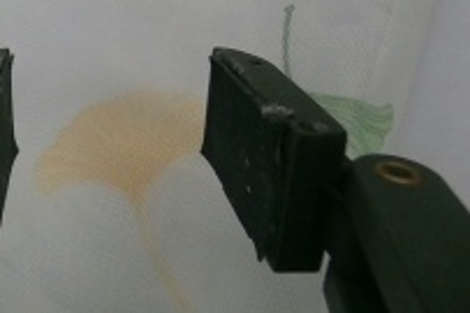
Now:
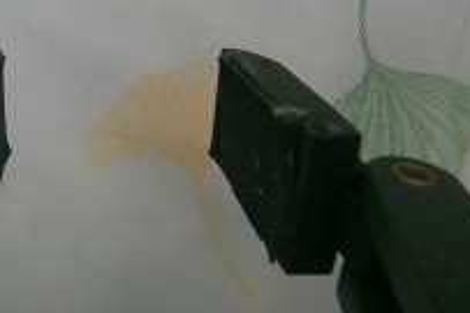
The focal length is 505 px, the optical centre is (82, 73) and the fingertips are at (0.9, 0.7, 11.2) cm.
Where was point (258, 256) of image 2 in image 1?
[192, 273]
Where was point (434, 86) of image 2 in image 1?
[344, 108]
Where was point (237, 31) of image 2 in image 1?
[175, 61]
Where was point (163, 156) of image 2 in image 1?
[105, 181]
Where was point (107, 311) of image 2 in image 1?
out of view
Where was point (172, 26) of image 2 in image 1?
[115, 58]
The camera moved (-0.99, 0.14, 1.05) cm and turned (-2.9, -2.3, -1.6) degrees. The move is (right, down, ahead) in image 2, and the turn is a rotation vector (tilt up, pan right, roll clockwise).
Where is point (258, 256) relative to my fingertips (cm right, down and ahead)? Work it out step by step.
Match in image 1: (192, 273)
Lens distortion: small
Without the rotation = (192, 273) rotated by (2.9, 2.3, 1.6) degrees = (206, 249)
Parallax in x = 206 − 258 = -52 px
Pixels from centre = 206 − 82 = 124 px
Depth = (focal length × move right − pixels from centre × move ahead) / parallax = (505 × (-0.99) − 124 × 1.05) / (-52) = (-499.95 − 130.2) / (-52) = -630.15 / (-52) = 12.1 cm
Right of the camera = (x − centre x) × depth / focal length = (258 − 82) × 12.1 / 505 = 4.2 cm
Down from the camera = (y − centre y) × depth / focal length = (256 − 73) × 12.1 / 505 = 4.4 cm
Offset = (right, down, depth) − fingertips = (4.2, 4.4, 12.1) − (0.9, 0.7, 11.2) = (3.3, 3.7, 0.9) cm
Between the fingers? no
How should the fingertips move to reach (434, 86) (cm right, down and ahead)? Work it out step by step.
Match in image 1: (344, 108)
Lens distortion: small
Without the rotation = (344, 108) rotated by (2.9, 2.3, 1.6) degrees = (369, 91)
Parallax in x = 369 − 434 = -65 px
Pixels from centre = 369 − 82 = 287 px
Depth = (focal length × move right − pixels from centre × move ahead) / parallax = (505 × (-0.99) − 287 × 1.05) / (-65) = (-499.95 − 301.35) / (-65) = -801.3 / (-65) = 12.3 cm
Right of the camera = (x − centre x) × depth / focal length = (434 − 82) × 12.3 / 505 = 8.6 cm
Down from the camera = (y − centre y) × depth / focal length = (86 − 73) × 12.3 / 505 = 0.3 cm
Offset = (right, down, depth) − fingertips = (8.6, 0.3, 12.3) − (0.9, 0.7, 11.2) = (7.7, -0.4, 1.1) cm
Between the fingers? no
